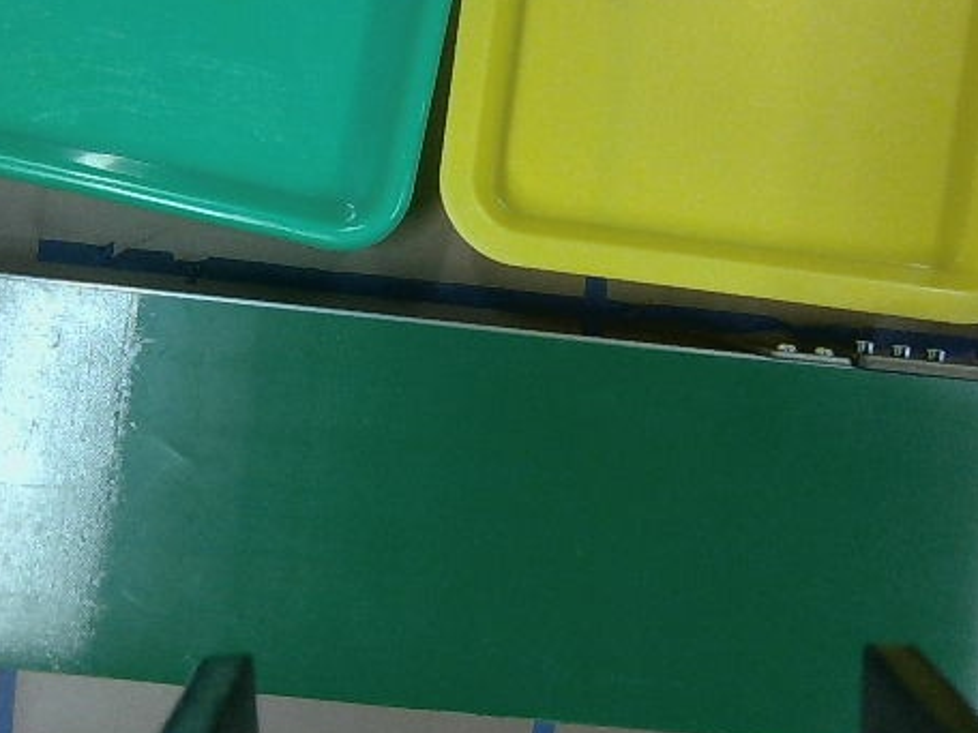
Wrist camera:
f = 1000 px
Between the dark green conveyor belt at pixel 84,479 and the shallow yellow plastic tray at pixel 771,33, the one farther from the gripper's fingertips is the shallow yellow plastic tray.
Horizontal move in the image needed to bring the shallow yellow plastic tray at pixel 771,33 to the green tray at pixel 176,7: left.
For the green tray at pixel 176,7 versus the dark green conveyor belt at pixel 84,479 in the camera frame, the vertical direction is up.
